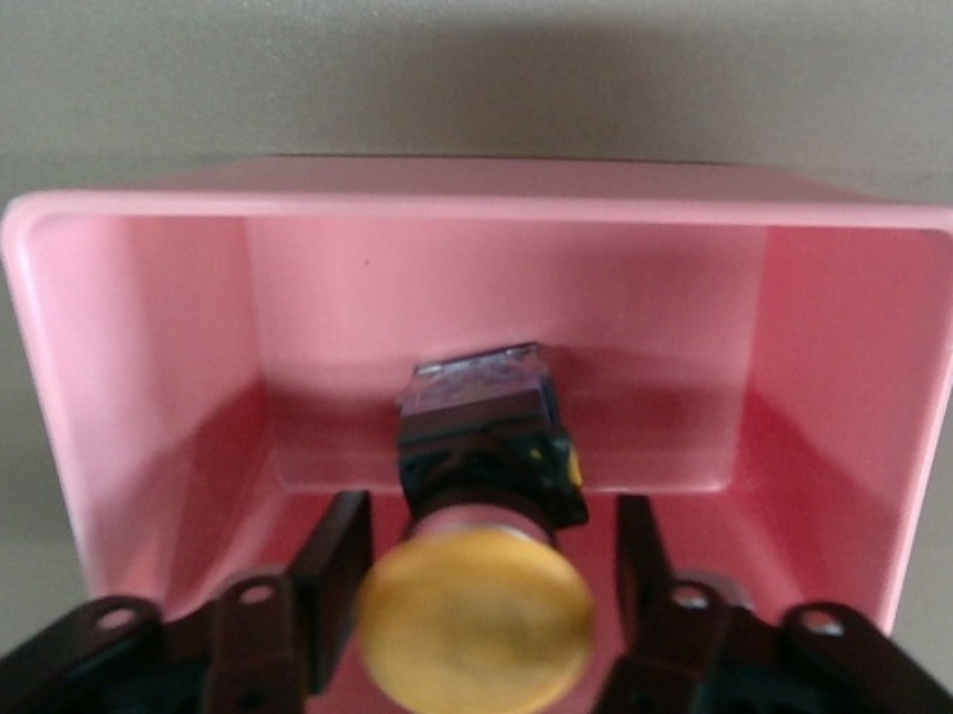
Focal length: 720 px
Where's the pink bin at [136, 363] relative to the claw, left or right?
=> left
How far off is the yellow button at [476, 624] from the hand's fingertips (cm)?
=> roughly 4.9 cm
